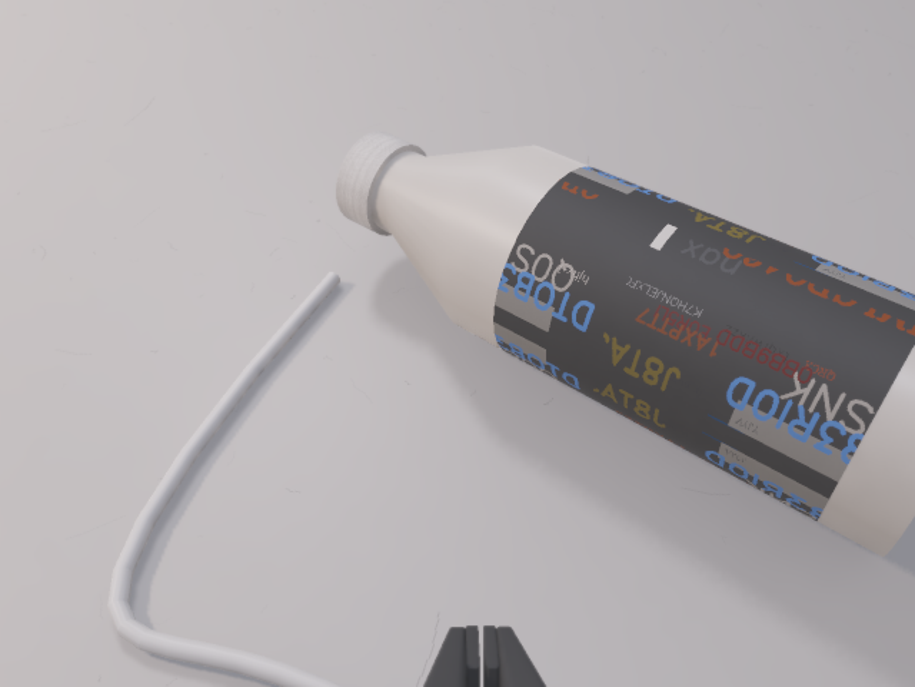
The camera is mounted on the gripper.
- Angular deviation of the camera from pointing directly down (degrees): 43
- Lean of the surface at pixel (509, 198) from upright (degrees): 67
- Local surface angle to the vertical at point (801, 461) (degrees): 12
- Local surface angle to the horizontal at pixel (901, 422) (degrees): 44
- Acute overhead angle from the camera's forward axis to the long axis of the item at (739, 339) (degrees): 49
